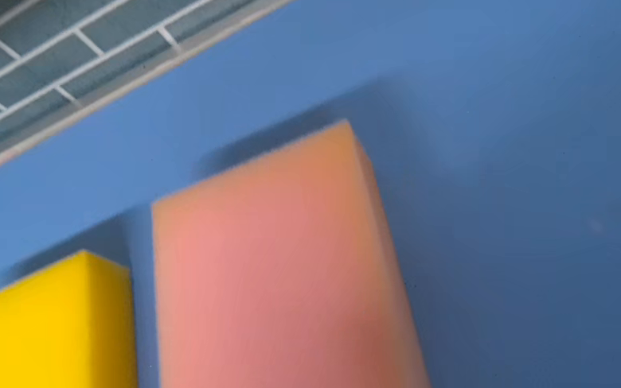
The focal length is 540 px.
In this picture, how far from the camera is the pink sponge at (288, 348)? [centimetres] It's roughly 14.0 centimetres from the lens.
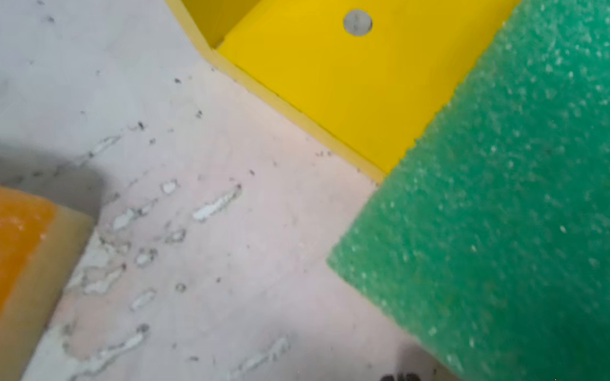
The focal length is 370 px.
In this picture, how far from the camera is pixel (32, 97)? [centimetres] It's roughly 15.0 centimetres from the lens.
